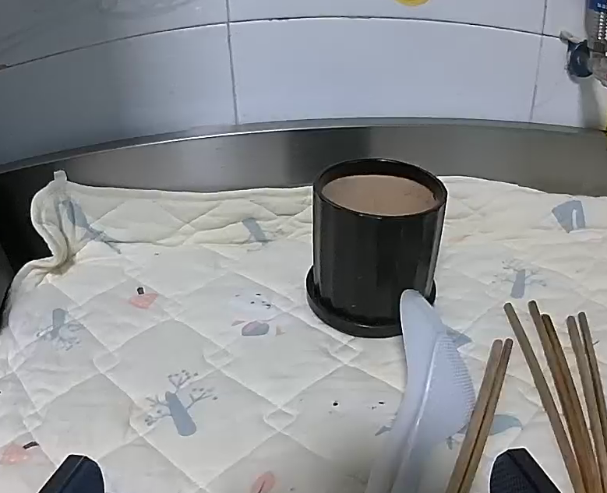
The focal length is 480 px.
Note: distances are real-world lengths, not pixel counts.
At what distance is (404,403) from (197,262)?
0.257 meters

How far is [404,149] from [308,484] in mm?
344

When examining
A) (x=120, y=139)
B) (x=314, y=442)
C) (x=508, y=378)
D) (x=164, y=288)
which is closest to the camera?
(x=314, y=442)

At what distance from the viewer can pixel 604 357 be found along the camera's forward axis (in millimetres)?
348

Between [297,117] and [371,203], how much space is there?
0.137 metres

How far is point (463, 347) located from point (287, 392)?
14.8 centimetres

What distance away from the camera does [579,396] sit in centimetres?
31.5

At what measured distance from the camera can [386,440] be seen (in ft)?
0.968

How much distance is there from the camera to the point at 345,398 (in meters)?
0.328

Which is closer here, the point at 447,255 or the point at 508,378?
the point at 508,378

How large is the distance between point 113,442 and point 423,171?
31.9cm

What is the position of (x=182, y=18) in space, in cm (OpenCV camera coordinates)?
(-11.2, -22.2, 41.3)

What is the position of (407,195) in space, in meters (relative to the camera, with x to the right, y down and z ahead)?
(0.088, -0.044, 0.401)

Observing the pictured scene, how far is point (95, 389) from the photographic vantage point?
33.4 cm

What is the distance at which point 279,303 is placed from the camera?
416mm

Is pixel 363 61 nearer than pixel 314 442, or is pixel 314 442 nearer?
pixel 314 442

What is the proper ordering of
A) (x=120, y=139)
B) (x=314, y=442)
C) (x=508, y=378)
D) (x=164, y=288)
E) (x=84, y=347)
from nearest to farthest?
(x=314, y=442), (x=508, y=378), (x=84, y=347), (x=164, y=288), (x=120, y=139)

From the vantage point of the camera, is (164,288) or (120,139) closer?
(164,288)

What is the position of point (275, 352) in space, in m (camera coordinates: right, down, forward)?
(-0.022, 0.082, 0.367)

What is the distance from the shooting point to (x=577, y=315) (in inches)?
15.48

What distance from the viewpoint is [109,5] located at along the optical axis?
1.290 feet

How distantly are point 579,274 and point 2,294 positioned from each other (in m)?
0.587

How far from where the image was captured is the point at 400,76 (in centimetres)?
46.9
